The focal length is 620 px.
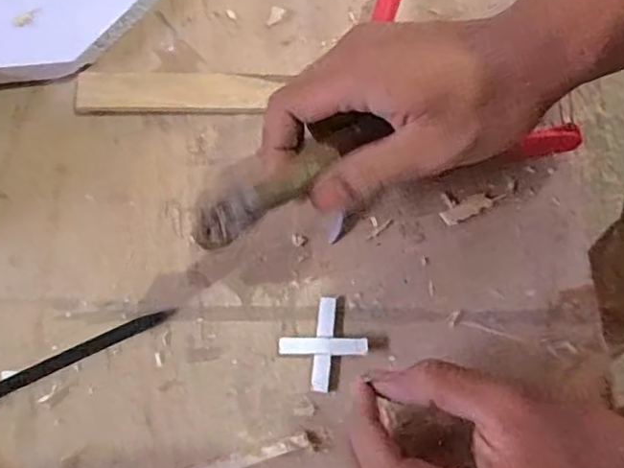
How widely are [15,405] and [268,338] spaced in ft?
0.462

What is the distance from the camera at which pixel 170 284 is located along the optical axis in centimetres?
35.4

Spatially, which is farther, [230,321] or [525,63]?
[230,321]

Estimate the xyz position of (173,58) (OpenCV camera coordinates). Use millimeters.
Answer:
(-92, -116, 399)

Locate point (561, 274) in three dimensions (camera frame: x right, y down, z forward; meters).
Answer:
(0.141, 0.023, 0.369)

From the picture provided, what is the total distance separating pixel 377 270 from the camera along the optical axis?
1.200 feet

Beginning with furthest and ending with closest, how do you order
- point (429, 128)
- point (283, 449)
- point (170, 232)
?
point (170, 232), point (283, 449), point (429, 128)

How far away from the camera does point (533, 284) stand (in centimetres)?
36.7

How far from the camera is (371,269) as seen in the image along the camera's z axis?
14.38 inches

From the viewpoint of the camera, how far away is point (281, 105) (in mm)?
294

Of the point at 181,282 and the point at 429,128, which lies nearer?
the point at 429,128

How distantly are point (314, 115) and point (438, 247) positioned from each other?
0.125m

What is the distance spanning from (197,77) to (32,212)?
0.435 feet

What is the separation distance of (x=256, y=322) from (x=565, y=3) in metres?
0.225

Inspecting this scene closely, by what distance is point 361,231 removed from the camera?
371mm

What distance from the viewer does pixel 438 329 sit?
1.169ft

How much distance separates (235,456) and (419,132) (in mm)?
189

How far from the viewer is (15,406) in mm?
326

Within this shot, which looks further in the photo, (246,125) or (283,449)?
(246,125)

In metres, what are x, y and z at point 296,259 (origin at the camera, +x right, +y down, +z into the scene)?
(-0.009, 0.015, 0.364)

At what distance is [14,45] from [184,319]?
206mm

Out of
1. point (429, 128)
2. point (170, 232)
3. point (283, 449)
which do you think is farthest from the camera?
point (170, 232)

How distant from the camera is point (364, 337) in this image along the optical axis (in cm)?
34.8
